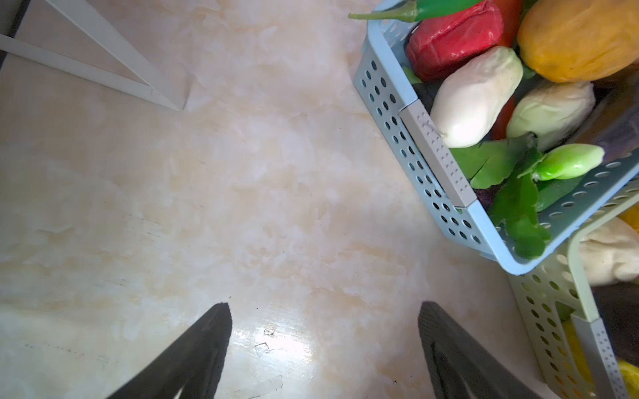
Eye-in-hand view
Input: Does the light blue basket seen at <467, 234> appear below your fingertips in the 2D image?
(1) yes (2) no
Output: 2
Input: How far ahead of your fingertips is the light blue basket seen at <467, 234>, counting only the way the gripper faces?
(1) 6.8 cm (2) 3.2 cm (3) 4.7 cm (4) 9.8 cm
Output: 4
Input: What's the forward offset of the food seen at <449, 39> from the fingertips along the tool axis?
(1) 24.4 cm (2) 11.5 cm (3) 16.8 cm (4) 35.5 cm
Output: 3
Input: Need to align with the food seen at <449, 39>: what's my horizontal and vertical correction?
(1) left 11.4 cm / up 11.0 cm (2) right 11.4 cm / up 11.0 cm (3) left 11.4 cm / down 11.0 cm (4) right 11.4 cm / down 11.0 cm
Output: 2
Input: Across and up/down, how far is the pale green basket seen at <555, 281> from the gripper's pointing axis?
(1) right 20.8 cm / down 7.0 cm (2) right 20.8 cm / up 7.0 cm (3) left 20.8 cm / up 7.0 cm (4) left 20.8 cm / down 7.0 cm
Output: 1
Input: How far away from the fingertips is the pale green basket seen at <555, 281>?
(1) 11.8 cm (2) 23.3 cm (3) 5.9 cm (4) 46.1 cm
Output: 2
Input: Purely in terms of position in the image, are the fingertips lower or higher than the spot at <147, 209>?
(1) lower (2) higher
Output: 1
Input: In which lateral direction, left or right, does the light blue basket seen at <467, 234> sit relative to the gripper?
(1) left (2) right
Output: 2
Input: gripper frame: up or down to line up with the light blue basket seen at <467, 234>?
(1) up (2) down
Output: 2
